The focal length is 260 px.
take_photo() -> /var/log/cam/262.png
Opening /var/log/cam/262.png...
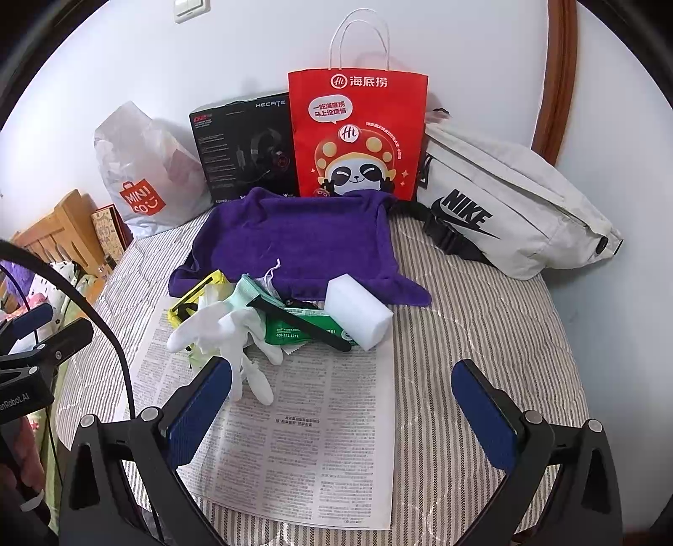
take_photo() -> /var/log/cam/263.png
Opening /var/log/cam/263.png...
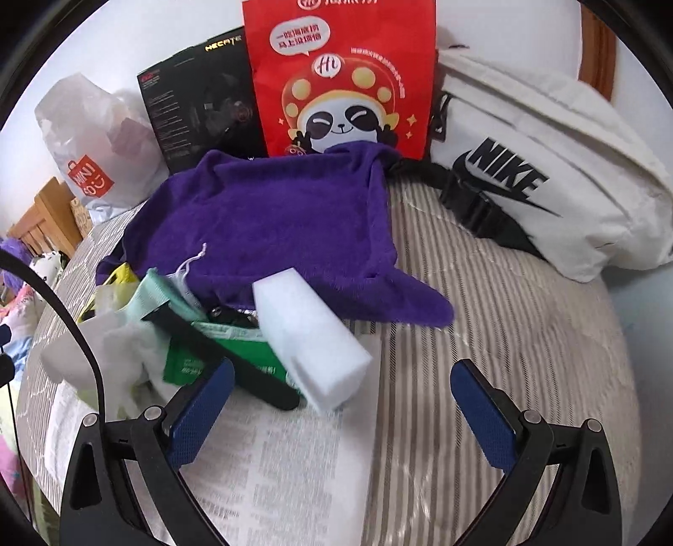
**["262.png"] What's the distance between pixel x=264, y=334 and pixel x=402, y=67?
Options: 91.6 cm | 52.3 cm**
52.3 cm

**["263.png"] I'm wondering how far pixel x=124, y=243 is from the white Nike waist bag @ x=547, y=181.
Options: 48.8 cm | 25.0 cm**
48.8 cm

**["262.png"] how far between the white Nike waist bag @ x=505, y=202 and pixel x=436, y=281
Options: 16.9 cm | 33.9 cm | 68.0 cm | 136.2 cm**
16.9 cm

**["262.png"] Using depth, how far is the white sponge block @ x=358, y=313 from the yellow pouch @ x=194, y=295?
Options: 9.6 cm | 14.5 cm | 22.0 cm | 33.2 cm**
22.0 cm

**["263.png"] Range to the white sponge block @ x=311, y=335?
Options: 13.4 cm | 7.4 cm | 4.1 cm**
13.4 cm

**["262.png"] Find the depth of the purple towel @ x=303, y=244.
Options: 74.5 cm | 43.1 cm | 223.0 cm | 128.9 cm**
43.1 cm

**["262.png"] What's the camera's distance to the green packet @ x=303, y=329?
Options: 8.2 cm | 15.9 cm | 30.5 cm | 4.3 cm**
30.5 cm

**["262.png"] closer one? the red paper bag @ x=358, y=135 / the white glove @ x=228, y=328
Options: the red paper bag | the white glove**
the white glove

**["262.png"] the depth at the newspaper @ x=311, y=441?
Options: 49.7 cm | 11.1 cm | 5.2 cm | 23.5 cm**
23.5 cm

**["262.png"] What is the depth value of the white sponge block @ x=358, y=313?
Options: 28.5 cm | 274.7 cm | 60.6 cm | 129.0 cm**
28.5 cm

